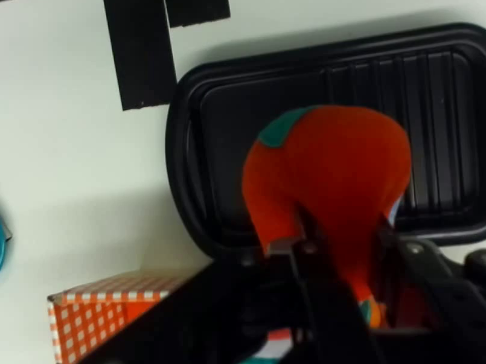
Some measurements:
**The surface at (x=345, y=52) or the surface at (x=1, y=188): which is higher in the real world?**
the surface at (x=345, y=52)

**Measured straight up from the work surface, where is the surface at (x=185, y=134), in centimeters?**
roughly 2cm

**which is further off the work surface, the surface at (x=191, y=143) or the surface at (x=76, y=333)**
the surface at (x=76, y=333)

